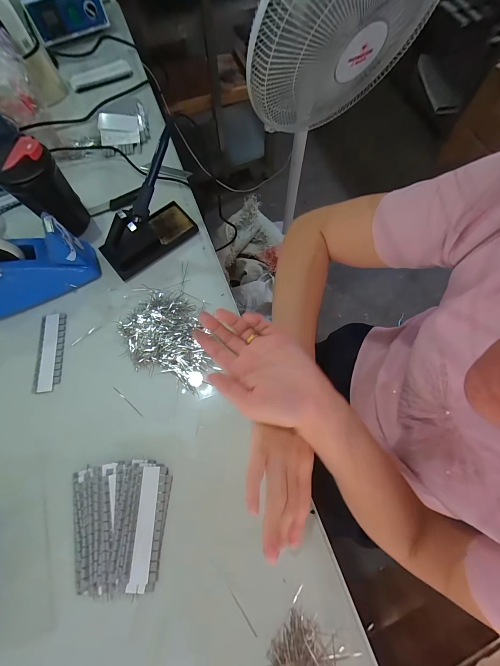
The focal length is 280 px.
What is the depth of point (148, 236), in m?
0.44
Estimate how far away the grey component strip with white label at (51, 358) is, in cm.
44.2
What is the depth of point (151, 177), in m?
0.40
